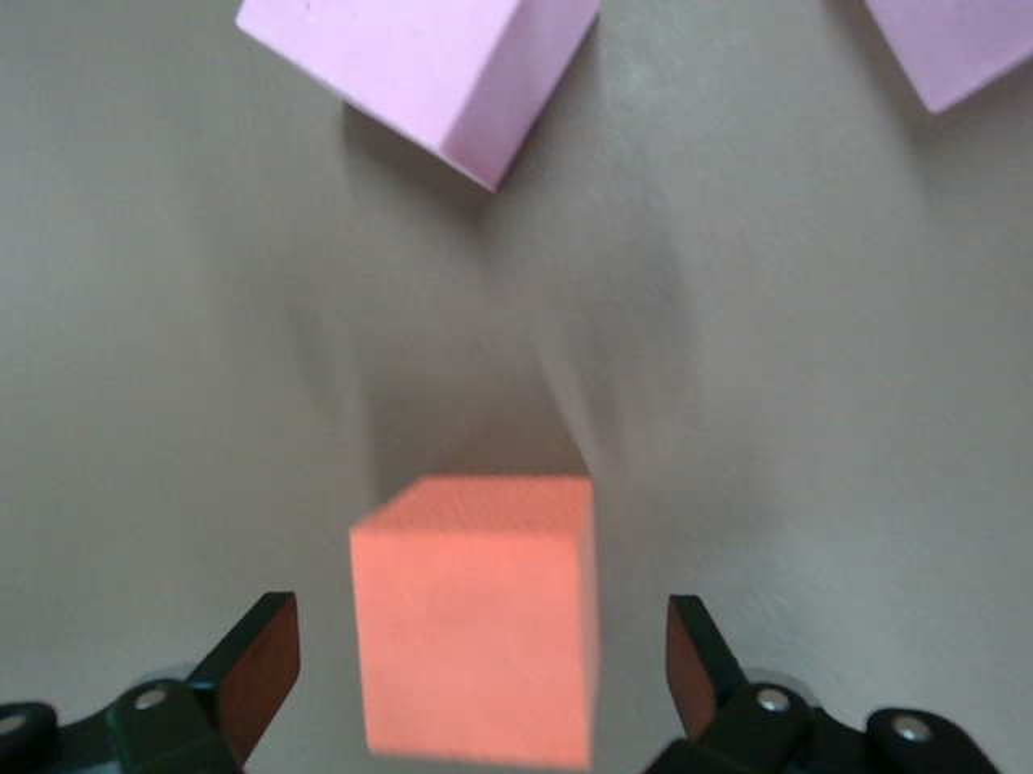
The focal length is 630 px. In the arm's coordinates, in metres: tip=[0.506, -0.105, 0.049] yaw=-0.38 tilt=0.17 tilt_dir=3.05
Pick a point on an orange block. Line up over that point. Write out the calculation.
Orange block: pixel (472, 568)
Spot straight below the gripper: (482, 630)
Offset right in the image ≈ -0.001 m
Offset up in the image ≈ 0.020 m
Image right, in the arm's axes = (cos(yaw), sin(yaw)) = (cos(-0.38), sin(-0.38)) = (0.929, -0.371)
Image up, in the arm's axes = (-sin(yaw), cos(yaw)) = (0.371, 0.929)
Move = offset right · image right + offset up · image up = -0.001 · (0.929, -0.371) + 0.020 · (0.371, 0.929) = (0.006, 0.019) m
Target = tip + move = (0.506, -0.105) + (0.006, 0.019) = (0.512, -0.086) m
Distance to move = √(0.006² + 0.019²) = 0.01992 m
Lined up before the move (within 0.02 m)? 0.01992 < 0.02, so yes
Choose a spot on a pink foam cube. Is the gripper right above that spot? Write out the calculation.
Pink foam cube: pixel (460, 73)
Spot straight below the gripper: (482, 630)
Offset right in the image ≈ 0.000 m
Offset up in the image ≈ 0.137 m
Image right, in the arm's axes = (cos(yaw), sin(yaw)) = (cos(-0.38), sin(-0.38)) = (0.929, -0.371)
Image up, in the arm's axes = (-sin(yaw), cos(yaw)) = (0.371, 0.929)
Move = offset right · image right + offset up · image up = 0.000 · (0.929, -0.371) + 0.137 · (0.371, 0.929) = (0.051, 0.127) m
Target = tip + move = (0.506, -0.105) + (0.051, 0.127) = (0.557, 0.022) m
Distance to move = √(0.051² + 0.127²) = 0.137 m
Lined up (within 0.02 m)? 0.137 ≥ 0.02, so no
